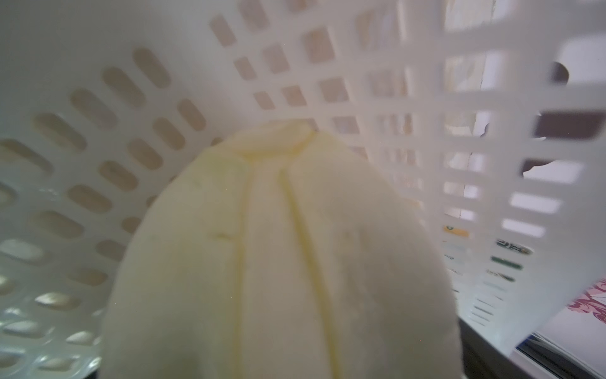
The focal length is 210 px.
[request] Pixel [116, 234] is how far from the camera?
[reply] 2.9 in
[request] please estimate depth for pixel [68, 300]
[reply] 2.7 in
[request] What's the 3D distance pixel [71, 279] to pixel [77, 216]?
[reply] 0.8 in
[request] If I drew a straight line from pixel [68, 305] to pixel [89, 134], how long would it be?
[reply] 2.2 in
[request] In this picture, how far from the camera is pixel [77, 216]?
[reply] 2.5 in
